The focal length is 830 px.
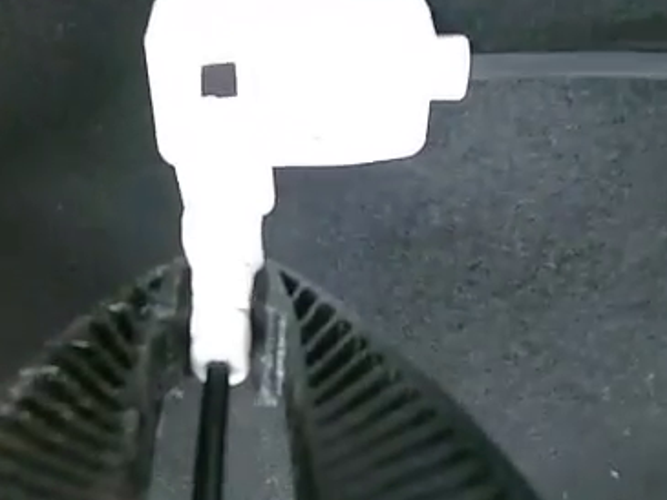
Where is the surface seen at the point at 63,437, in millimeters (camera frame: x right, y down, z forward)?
(-31, 21, 94)

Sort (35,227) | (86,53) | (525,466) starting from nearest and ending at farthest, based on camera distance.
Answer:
(86,53) → (35,227) → (525,466)

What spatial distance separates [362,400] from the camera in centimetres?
10.4

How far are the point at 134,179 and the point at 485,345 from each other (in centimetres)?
9.4

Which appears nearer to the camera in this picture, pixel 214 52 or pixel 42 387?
pixel 42 387

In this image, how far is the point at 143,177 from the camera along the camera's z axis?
171mm

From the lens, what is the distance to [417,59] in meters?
0.133

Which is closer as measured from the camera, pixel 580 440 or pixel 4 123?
pixel 4 123

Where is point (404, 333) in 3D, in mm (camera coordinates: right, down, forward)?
(17, 20, 204)

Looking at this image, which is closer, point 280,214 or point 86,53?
point 86,53

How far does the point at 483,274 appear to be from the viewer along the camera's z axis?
192mm

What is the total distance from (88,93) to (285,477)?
0.419 ft

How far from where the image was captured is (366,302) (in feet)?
0.646

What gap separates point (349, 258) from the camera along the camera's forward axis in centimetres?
18.8

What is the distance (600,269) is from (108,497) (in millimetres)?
135

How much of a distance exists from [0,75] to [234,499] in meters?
0.141

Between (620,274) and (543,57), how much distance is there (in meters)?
0.061

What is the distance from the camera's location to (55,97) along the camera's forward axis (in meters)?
0.157

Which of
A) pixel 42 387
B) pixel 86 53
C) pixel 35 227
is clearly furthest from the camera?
pixel 35 227

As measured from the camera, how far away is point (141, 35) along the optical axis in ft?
0.491

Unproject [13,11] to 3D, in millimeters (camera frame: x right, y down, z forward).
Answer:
(-58, -43, 145)

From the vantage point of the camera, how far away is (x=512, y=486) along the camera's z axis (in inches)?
3.58
